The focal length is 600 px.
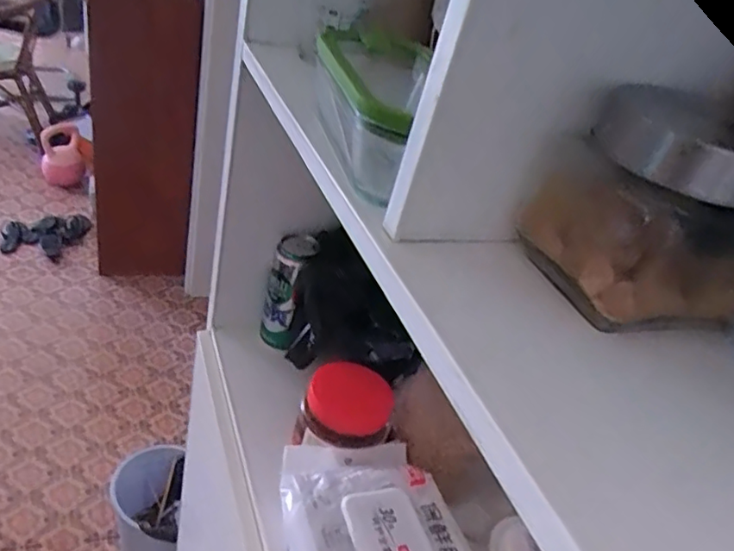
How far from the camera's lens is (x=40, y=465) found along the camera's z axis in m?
1.517

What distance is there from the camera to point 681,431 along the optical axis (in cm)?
32.6

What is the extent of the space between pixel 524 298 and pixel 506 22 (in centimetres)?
15.1

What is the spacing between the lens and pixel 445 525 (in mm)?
585

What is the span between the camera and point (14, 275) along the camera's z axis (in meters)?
2.114

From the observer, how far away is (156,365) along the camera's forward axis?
1.949m

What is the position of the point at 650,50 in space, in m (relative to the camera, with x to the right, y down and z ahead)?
(0.140, -0.111, 0.340)

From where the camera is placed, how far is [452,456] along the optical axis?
27.24 inches

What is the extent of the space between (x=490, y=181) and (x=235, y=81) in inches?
17.29

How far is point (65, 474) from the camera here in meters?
1.516

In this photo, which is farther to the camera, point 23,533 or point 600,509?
point 23,533

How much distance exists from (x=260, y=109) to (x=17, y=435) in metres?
1.436

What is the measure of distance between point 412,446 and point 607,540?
397 mm

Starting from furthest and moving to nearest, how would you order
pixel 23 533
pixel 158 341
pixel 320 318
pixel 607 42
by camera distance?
pixel 158 341 > pixel 23 533 > pixel 320 318 > pixel 607 42

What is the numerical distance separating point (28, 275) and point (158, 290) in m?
0.494

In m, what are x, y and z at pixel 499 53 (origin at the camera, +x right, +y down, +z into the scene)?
(0.062, -0.107, 0.319)

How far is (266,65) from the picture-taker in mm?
666

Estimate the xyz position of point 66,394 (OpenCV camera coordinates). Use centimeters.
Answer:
(-93.4, 36.9, 172.6)

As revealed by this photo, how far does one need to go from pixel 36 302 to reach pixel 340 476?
1863 mm

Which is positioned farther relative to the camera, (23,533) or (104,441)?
(104,441)

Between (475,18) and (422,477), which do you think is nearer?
(475,18)

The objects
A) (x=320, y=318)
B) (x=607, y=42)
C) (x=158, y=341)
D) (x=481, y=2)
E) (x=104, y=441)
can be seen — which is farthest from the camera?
(x=158, y=341)

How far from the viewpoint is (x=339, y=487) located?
0.589 m
